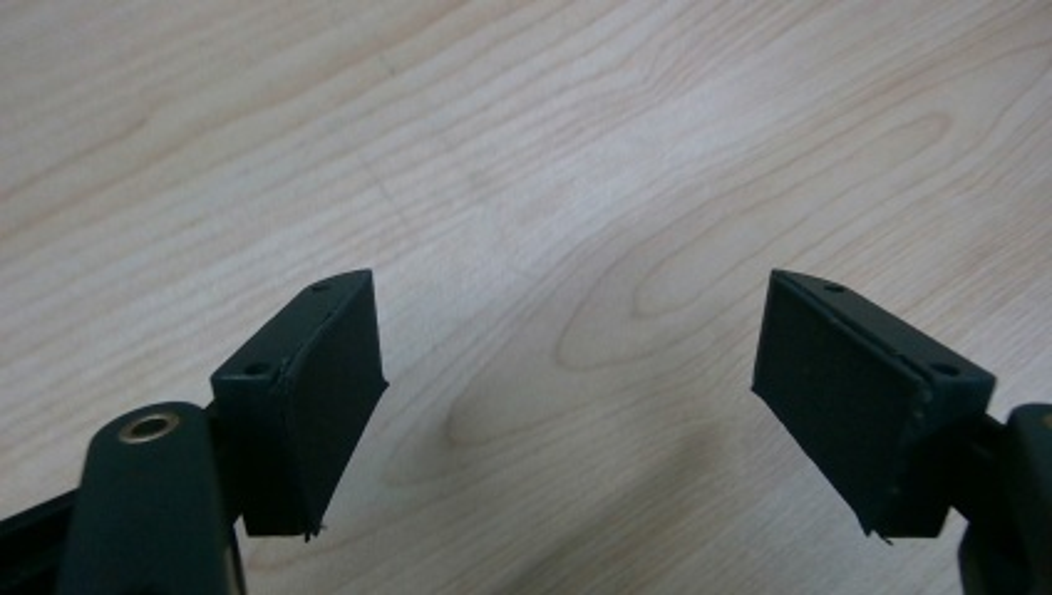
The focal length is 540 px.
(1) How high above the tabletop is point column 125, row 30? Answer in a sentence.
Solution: Point column 125, row 30 is 0.0 cm above the tabletop.
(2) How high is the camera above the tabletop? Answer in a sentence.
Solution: The camera is 12.0 cm above the tabletop.
